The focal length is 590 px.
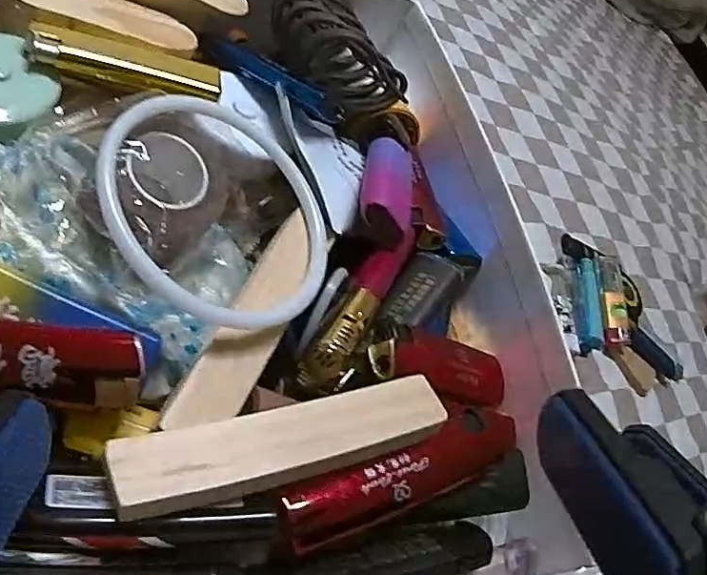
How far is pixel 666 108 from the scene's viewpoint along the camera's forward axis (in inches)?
37.02

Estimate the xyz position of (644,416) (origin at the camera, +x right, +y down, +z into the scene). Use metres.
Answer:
(0.243, 0.111, 0.439)

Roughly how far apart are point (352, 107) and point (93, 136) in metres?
0.118

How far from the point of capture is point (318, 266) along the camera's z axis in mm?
193

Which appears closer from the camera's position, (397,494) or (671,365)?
(397,494)

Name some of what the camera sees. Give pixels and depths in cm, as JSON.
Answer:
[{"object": "heaped white box", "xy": [494, 185], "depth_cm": 26.1}, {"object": "wooden block", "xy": [276, 447], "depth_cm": 14.6}]

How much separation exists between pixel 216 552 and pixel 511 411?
14.2 cm

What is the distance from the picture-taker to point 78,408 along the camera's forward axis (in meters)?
0.134

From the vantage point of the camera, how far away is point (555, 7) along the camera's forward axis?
0.862 meters

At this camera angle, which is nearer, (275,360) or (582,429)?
(582,429)

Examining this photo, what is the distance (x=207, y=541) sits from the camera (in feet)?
0.457

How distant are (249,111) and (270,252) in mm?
70

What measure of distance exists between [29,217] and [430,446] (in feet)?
0.460

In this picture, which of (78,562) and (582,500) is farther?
(78,562)

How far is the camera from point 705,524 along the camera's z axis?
0.072 metres

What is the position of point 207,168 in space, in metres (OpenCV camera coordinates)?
(-0.049, -0.040, 0.191)

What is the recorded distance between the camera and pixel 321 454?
14.9cm

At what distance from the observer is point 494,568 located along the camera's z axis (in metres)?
0.188
